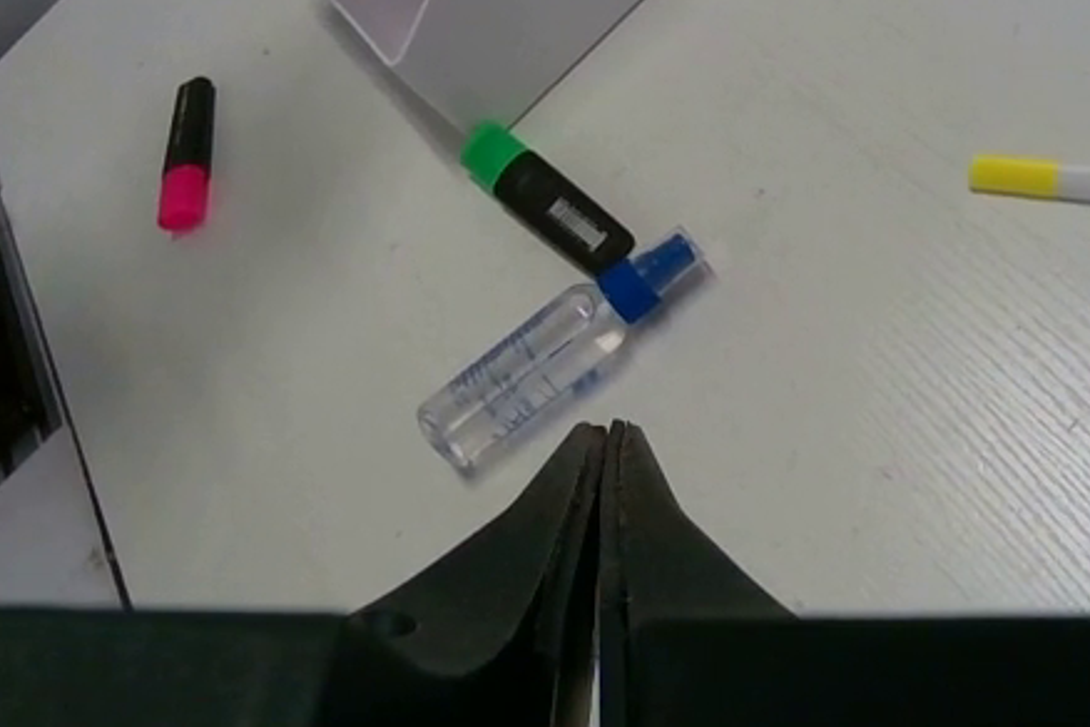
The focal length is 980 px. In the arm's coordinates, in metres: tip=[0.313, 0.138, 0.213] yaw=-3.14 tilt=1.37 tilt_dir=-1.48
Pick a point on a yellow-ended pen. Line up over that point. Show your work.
Yellow-ended pen: at (994, 175)
Where the gripper would land: (878, 644)
Error right in the picture ~ 0.059 m
Error up in the picture ~ 0.161 m
Picture right, in the arm's axes = (cos(yaw), sin(yaw)) = (cos(-3.14), sin(-3.14)) = (-1.000, -0.002)
Picture up, in the arm's axes = (-sin(yaw), cos(yaw)) = (0.002, -1.000)
Move = error right * picture right + error up * picture up = 0.059 * (-1.000, -0.002) + 0.161 * (0.002, -1.000) = (-0.059, -0.161) m
New position = tip + move = (0.313, 0.138) + (-0.059, -0.161) = (0.254, -0.023) m
Length of the move = sqrt((-0.059)**2 + (-0.161)**2) = 0.171 m
Lined up already (within 0.02 m)? 0.171 >= 0.02, so no
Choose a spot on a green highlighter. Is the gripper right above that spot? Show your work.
Green highlighter: at (536, 192)
Where the gripper would land: (878, 644)
Error right in the picture ~ -0.128 m
Error up in the picture ~ 0.196 m
Picture right, in the arm's axes = (cos(yaw), sin(yaw)) = (cos(-3.14), sin(-3.14)) = (-1.000, -0.002)
Picture up, in the arm's axes = (-sin(yaw), cos(yaw)) = (0.002, -1.000)
Move = error right * picture right + error up * picture up = -0.128 * (-1.000, -0.002) + 0.196 * (0.002, -1.000) = (0.128, -0.196) m
New position = tip + move = (0.313, 0.138) + (0.128, -0.196) = (0.441, -0.058) m
Length of the move = sqrt(0.128**2 + (-0.196)**2) = 0.234 m
Lined up (within 0.02 m)? 0.234 >= 0.02, so no
